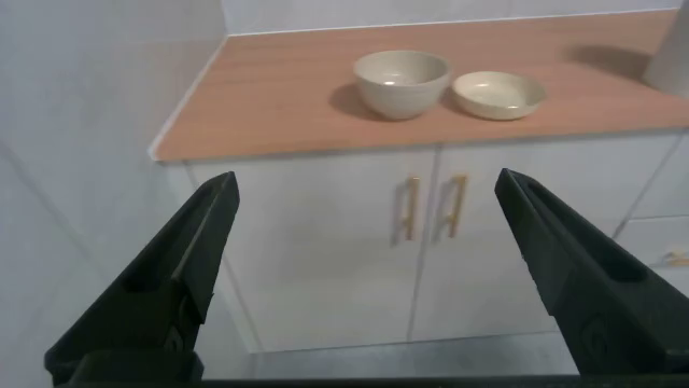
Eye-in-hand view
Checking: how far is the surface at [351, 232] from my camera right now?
Roughly 65.5 centimeters
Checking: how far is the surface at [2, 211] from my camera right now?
Roughly 28.1 centimeters
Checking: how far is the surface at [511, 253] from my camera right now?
Roughly 72.6 centimeters
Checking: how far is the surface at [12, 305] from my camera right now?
Roughly 28.5 centimeters
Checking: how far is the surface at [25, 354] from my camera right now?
Roughly 29.5 centimeters
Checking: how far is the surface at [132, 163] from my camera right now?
Roughly 45.4 centimeters
